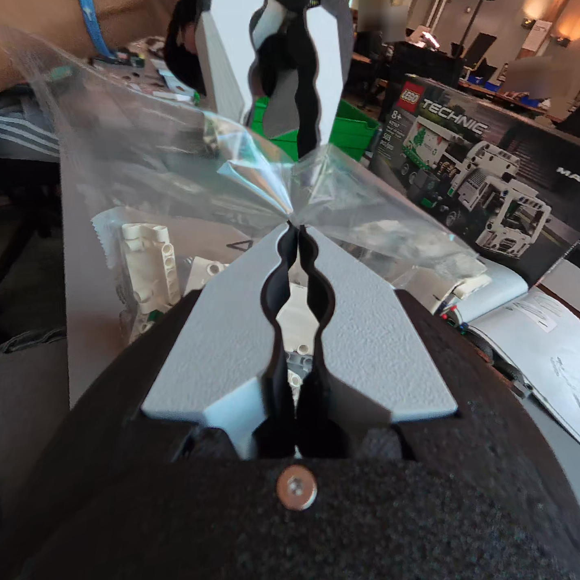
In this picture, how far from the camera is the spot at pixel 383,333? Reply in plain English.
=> About 82 millimetres.
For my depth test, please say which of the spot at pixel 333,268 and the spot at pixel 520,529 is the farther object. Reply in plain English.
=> I'd go with the spot at pixel 333,268.
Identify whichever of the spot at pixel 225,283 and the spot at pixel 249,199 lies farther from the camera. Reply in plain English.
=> It would be the spot at pixel 249,199.
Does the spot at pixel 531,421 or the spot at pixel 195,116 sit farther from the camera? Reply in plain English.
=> My answer is the spot at pixel 195,116.
